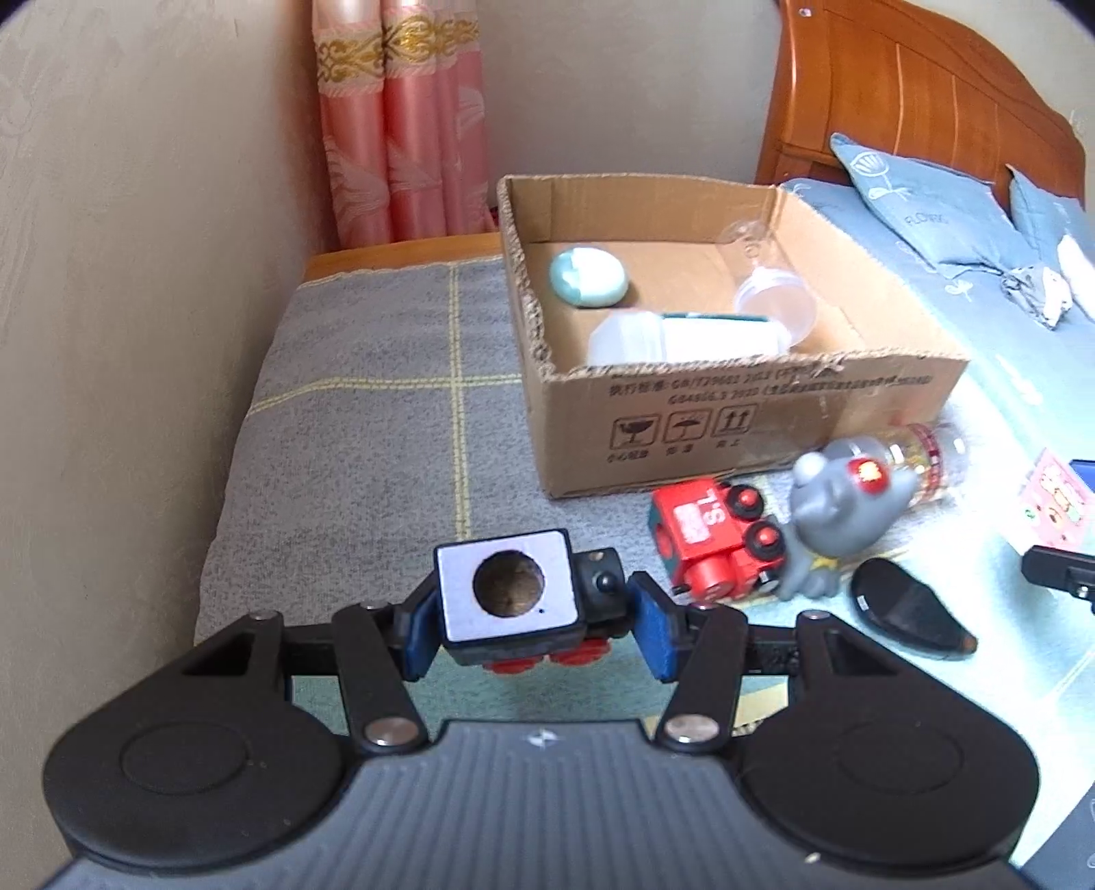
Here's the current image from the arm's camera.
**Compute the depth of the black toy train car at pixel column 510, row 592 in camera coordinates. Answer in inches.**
4.9 in or so.

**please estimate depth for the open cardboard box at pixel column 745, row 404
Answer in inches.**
Estimated at 8.3 in.

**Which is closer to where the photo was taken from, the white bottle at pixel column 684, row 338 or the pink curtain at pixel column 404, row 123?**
I'd say the white bottle.

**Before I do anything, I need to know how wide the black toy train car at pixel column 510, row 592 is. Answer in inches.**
That'd be about 1.8 in.

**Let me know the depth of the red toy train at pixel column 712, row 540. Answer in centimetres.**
Roughly 20.0 cm from the viewpoint.

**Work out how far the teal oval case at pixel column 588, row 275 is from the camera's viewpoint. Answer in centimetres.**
About 31.1 cm.

